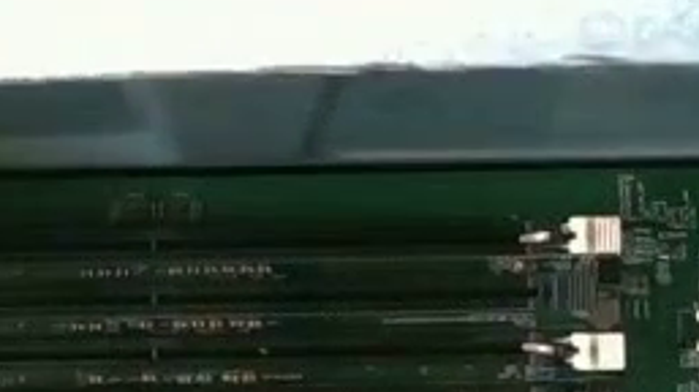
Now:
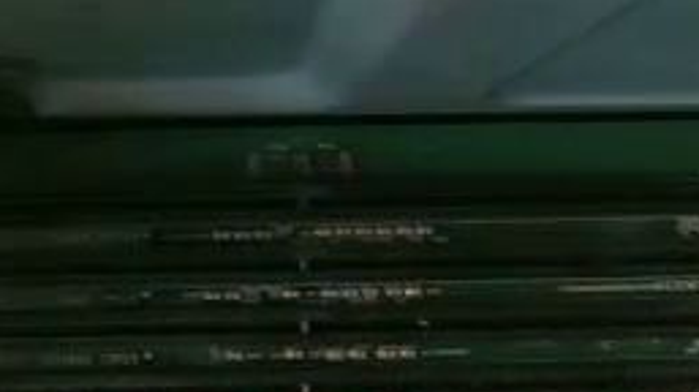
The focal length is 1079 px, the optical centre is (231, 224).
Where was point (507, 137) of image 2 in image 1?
[337, 187]
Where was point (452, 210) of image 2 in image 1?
[288, 252]
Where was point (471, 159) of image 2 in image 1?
[306, 206]
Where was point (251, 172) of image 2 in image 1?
[113, 218]
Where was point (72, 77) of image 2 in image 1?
out of view
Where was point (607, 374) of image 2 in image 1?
out of view
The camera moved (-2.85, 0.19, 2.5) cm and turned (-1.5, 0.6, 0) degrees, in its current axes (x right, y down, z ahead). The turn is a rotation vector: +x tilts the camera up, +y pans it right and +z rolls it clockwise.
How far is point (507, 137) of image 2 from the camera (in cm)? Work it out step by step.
Match in image 1: (337, 187)
Lens distortion: small
With the camera's turn undone = (337, 187) rotated by (1.5, -0.6, 0) degrees = (326, 159)
Disparity in x = 326 - 507 = -181 px
Pixels from centre = 326 - 231 = 95 px
Depth = (focal length · move right - pixels from centre · move ahead) / disparity = (1079 · (-2.85) - 95 · 2.5) / (-181) = (-3075.15 - 237.5) / (-181) = -3312.65 / (-181) = 18.3 cm
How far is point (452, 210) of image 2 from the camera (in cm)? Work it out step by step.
Match in image 1: (288, 252)
Lens distortion: small
With the camera's turn undone = (288, 252) rotated by (1.5, -0.6, 0) degrees = (277, 224)
Disparity in x = 277 - 452 = -175 px
Pixels from centre = 277 - 231 = 46 px
Depth = (focal length · move right - pixels from centre · move ahead) / disparity = (1079 · (-2.85) - 46 · 2.5) / (-175) = (-3075.15 - 115) / (-175) = -3190.15 / (-175) = 18.2 cm
